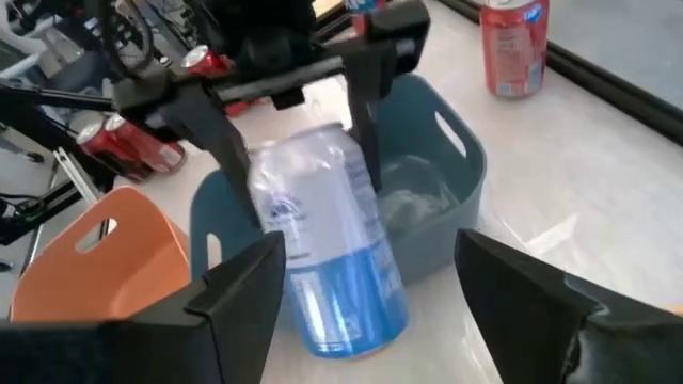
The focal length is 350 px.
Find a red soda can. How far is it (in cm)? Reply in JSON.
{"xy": [513, 17], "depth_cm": 34.6}
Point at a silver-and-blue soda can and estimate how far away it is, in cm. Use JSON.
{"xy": [314, 198], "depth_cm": 16.9}
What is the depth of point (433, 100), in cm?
33.3
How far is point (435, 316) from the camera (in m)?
0.34
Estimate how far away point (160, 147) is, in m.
0.61
